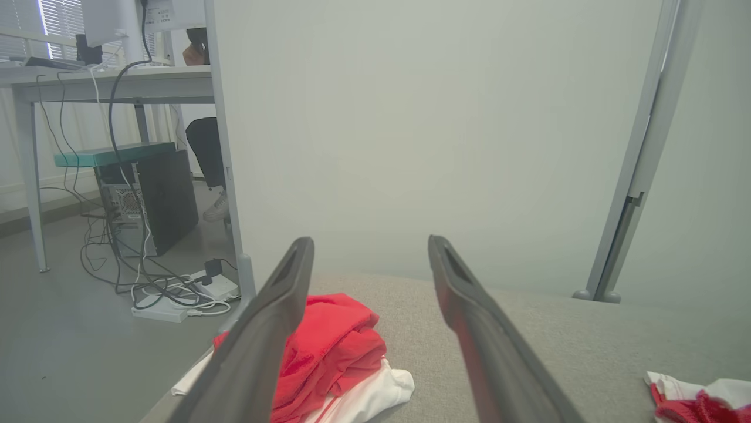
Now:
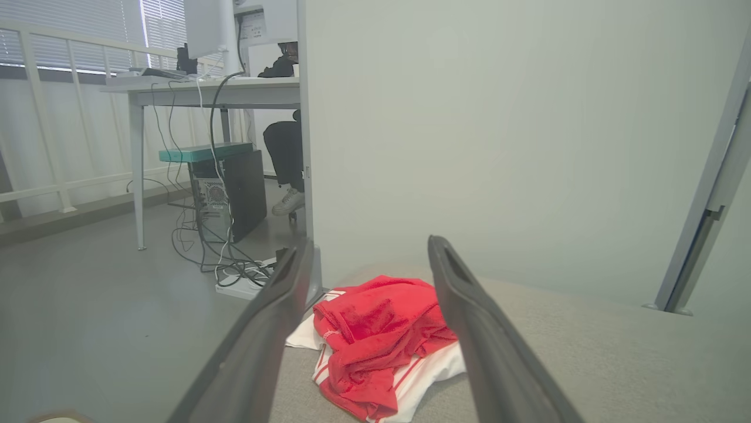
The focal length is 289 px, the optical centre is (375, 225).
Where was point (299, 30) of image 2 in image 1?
[206, 12]
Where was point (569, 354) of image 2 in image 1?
hidden
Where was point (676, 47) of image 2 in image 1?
[595, 38]
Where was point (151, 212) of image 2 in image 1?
[55, 227]
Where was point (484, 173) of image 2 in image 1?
[419, 169]
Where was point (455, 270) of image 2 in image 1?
on the gripper
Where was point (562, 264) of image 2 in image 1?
[499, 257]
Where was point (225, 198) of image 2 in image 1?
[142, 206]
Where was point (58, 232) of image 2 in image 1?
out of view
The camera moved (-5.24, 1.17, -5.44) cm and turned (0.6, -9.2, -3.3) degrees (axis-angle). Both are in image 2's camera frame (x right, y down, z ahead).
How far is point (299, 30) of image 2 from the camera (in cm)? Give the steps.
Same point in image 1: (206, 12)
Lens distortion: too large to triangulate
Estimated depth ≈ 77.3 cm
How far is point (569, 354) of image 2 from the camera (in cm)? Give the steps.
Same point in image 1: hidden, so can't triangulate
Estimated depth ≈ 34.5 cm
